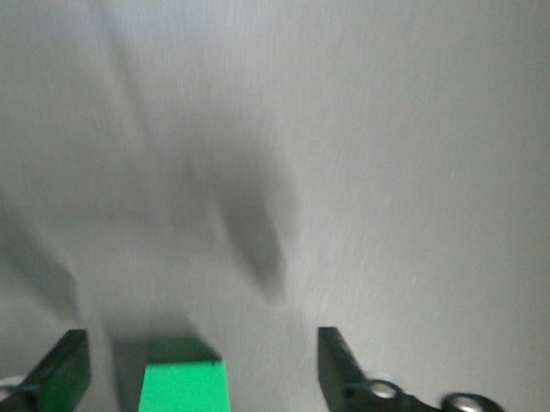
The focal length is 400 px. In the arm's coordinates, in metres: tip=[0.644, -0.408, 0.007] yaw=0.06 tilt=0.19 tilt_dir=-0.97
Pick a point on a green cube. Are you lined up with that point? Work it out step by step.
Green cube: at (182, 406)
Going straight down, the gripper lands at: (203, 343)
Error right in the picture ≈ -0.010 m
Error up in the picture ≈ -0.010 m
Picture right, in the arm's axes = (cos(yaw), sin(yaw)) = (cos(0.06), sin(0.06)) = (0.998, 0.060)
Picture up, in the arm's axes = (-sin(yaw), cos(yaw)) = (-0.060, 0.998)
Move = error right * picture right + error up * picture up = -0.010 * (0.998, 0.060) + (-0.010) * (-0.060, 0.998) = (-0.009, -0.011) m
Target = tip + move = (0.644, -0.408) + (-0.009, -0.011) = (0.635, -0.419) m
Length of the move = sqrt((-0.009)^2 + (-0.011)^2) = 0.014 m
Lined up (within 0.02 m)? 0.014 < 0.02, so yes
